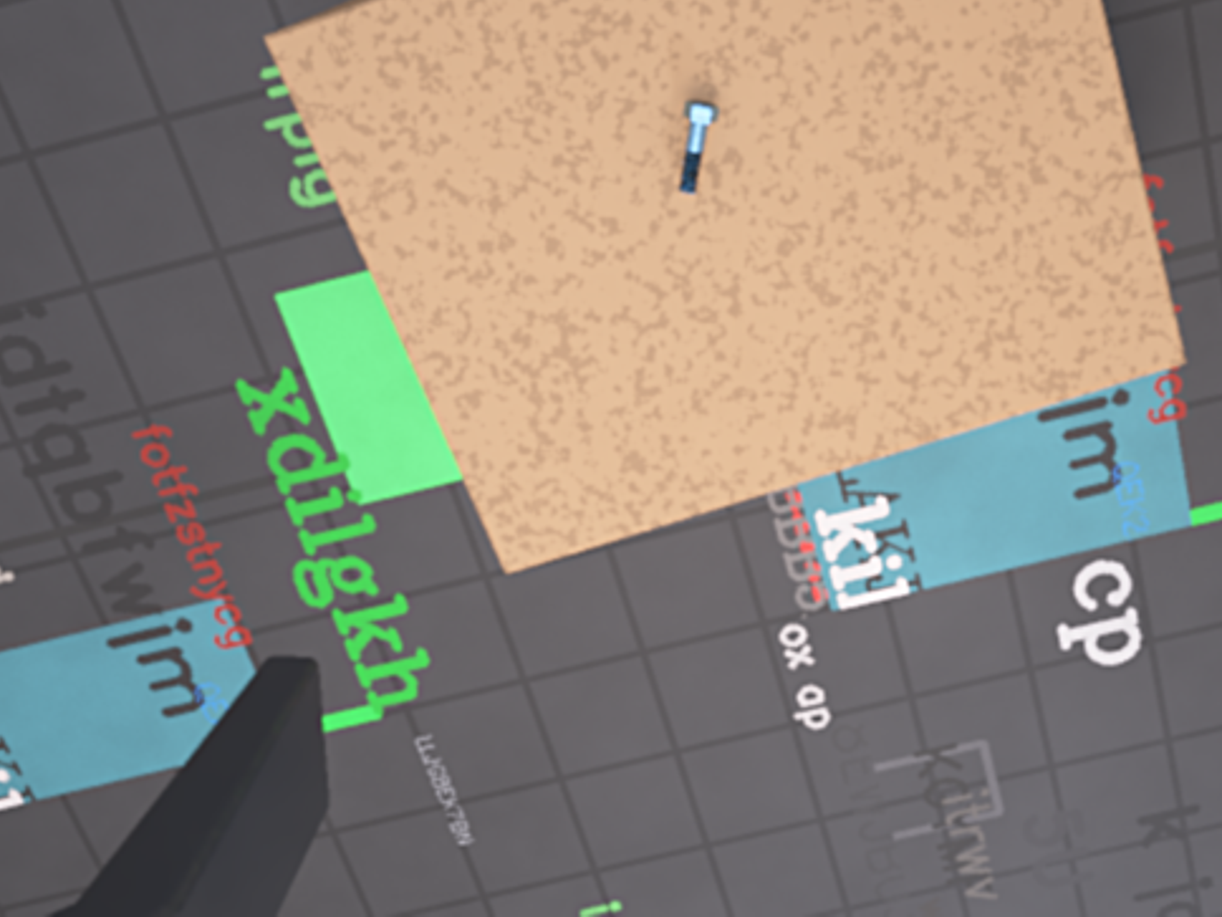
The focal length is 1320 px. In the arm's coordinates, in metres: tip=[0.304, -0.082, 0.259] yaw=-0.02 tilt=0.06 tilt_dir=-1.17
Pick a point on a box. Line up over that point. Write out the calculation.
Box: at (826, 208)
Spot straight below the gripper: (765, 189)
Offset right in the picture ~ 0.013 m
Offset up in the picture ~ -0.004 m
Picture right, in the arm's axes = (cos(yaw), sin(yaw)) = (cos(-0.02), sin(-0.02)) = (1.000, -0.020)
Picture up, in the arm's axes = (-sin(yaw), cos(yaw)) = (0.020, 1.000)
Move = offset right * picture right + offset up * picture up = 0.013 * (1.000, -0.020) + (-0.004) * (0.020, 1.000) = (0.013, -0.004) m
Target = tip + move = (0.304, -0.082) + (0.013, -0.004) = (0.317, -0.086) m
Distance to move = sqrt(0.013**2 + (-0.004)**2) = 0.014 m
Already lined up (within 0.02 m)? 0.014 < 0.02, so yes
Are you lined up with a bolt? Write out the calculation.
Bolt: at (695, 142)
Spot straight below the gripper: (765, 189)
Offset right in the picture ~ -0.014 m
Offset up in the picture ~ 0.011 m
Picture right, in the arm's axes = (cos(yaw), sin(yaw)) = (cos(-0.02), sin(-0.02)) = (1.000, -0.020)
Picture up, in the arm's axes = (-sin(yaw), cos(yaw)) = (0.020, 1.000)
Move = offset right * picture right + offset up * picture up = -0.014 * (1.000, -0.020) + 0.011 * (0.020, 1.000) = (-0.014, 0.011) m
Target = tip + move = (0.304, -0.082) + (-0.014, 0.011) = (0.290, -0.071) m
Distance to move = sqrt((-0.014)**2 + 0.011**2) = 0.018 m
Lined up (within 0.02 m)? 0.018 < 0.02, so yes
